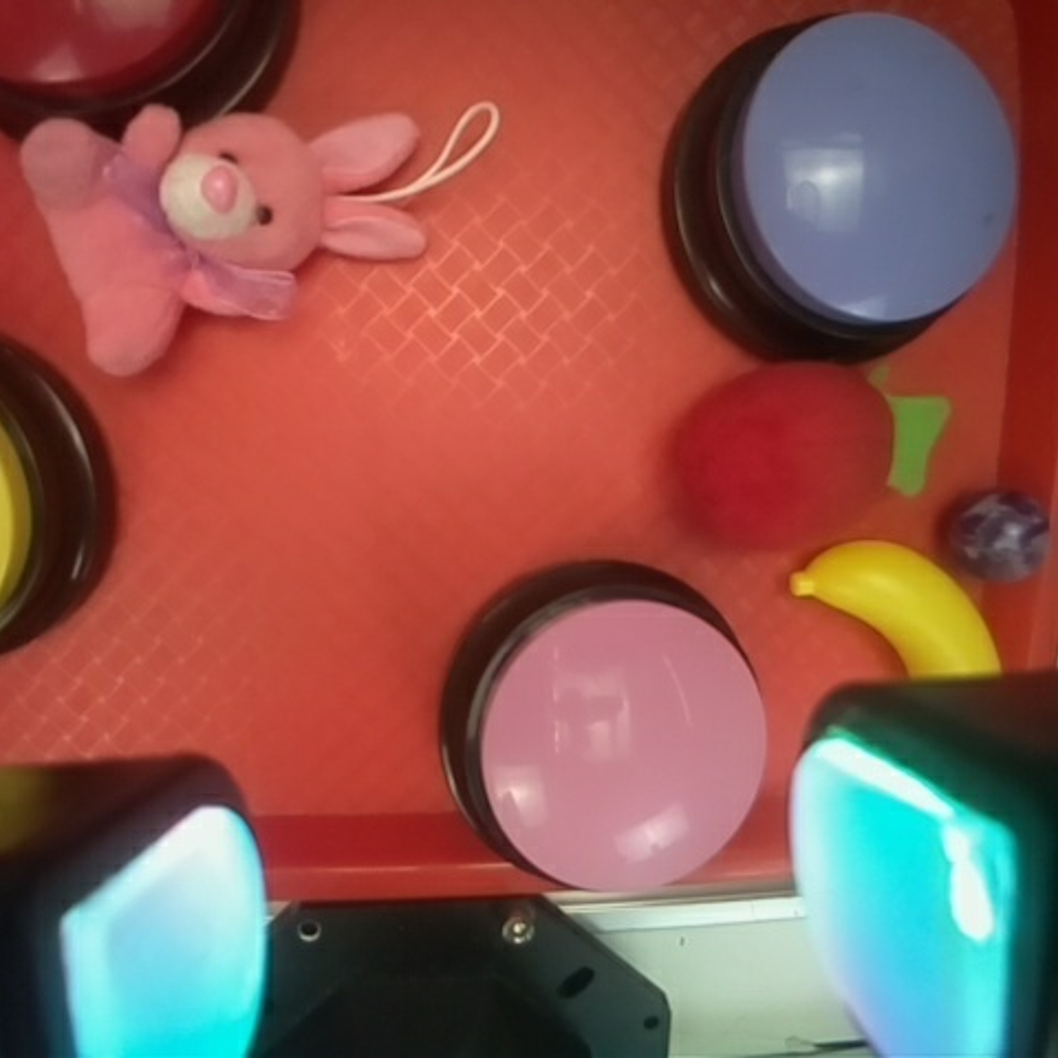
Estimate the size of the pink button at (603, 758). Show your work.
True span ≈ 8.0 cm
Edges: (603, 563), (603, 889)
Apparent span = 889 - 563 = 326 px
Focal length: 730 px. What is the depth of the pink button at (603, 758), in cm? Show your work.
Distance = focal length · true span / apparent span = 730 · 8.0 / 326 = 17.9 cm
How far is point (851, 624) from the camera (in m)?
0.214
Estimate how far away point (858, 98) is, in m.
0.157
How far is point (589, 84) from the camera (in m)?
0.178
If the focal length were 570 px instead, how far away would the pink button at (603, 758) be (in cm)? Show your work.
Distance = focal length · true span / apparent span = 570 · 8.0 / 326 = 14.0 cm
